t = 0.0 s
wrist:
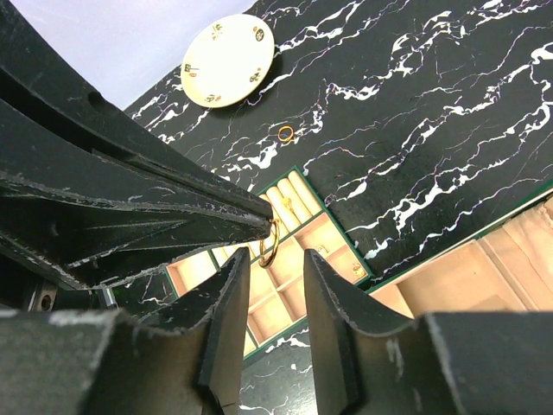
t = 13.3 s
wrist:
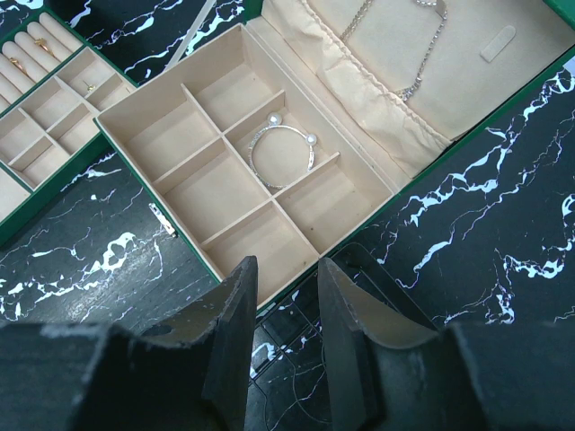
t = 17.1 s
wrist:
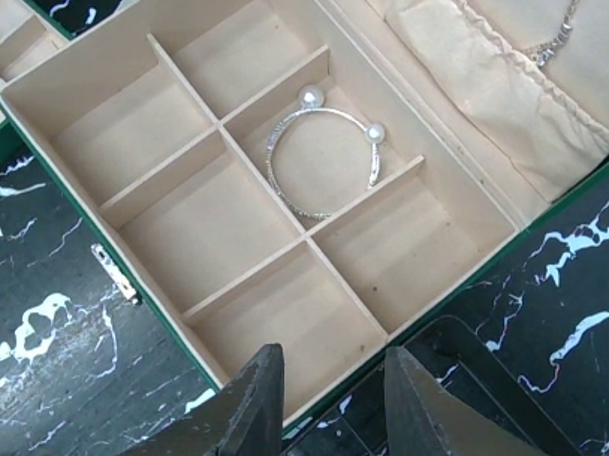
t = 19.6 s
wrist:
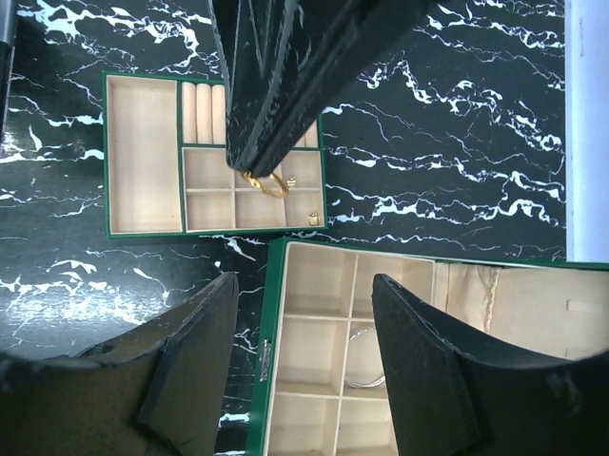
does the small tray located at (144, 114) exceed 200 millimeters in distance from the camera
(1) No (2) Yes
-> (2) Yes
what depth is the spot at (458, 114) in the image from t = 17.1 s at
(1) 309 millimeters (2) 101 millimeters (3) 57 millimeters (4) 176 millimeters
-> (1) 309 millimeters
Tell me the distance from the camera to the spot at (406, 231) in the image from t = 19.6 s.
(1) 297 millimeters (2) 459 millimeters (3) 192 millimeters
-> (2) 459 millimeters
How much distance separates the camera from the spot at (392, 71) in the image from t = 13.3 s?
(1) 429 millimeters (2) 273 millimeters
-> (2) 273 millimeters
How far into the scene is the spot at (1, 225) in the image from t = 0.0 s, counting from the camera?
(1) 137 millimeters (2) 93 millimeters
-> (2) 93 millimeters
